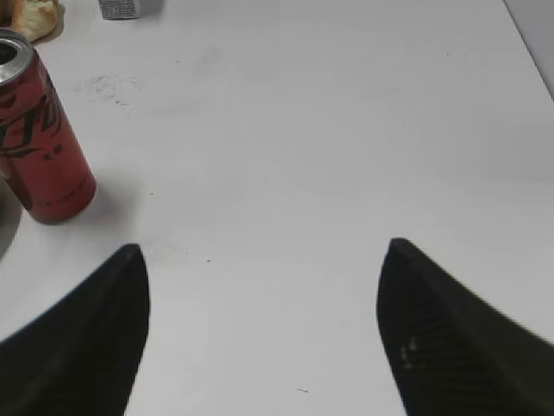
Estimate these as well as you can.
[INFO] 3D distance between pixel (x=203, y=63) and pixel (x=319, y=143) (centimetres): 16.1
[INFO] 3D distance between pixel (x=273, y=348) and pixel (x=242, y=100) (centimetres): 23.5
[INFO] 3D distance between pixel (x=120, y=64) and pixel (x=161, y=144) (centimetres): 12.8
